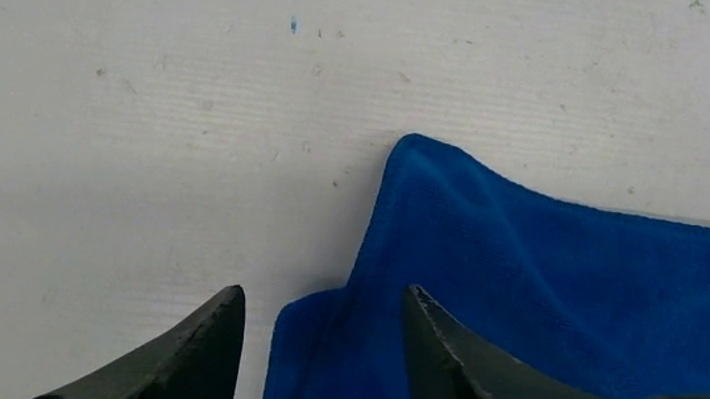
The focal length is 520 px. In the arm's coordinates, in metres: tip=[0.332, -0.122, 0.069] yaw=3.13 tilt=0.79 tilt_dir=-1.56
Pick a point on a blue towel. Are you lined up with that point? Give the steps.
Blue towel: pixel (628, 307)
Where the gripper would land if lowered vertically: (331, 264)
Gap right in the picture ~ 0.117 m
Gap up in the picture ~ -0.016 m
Picture right, in the arm's axes = (cos(yaw), sin(yaw)) = (cos(3.13), sin(3.13)) = (-1.000, 0.012)
Picture up, in the arm's axes = (-sin(yaw), cos(yaw)) = (-0.012, -1.000)
Move = gap right * picture right + gap up * picture up = 0.117 * (-1.000, 0.012) + (-0.016) * (-0.012, -1.000) = (-0.117, 0.017) m
New position = tip + move = (0.332, -0.122) + (-0.117, 0.017) = (0.215, -0.105) m
Length of the move = sqrt((-0.117)**2 + 0.017**2) = 0.118 m
Lined up (within 0.02 m)? 0.118 >= 0.02, so no
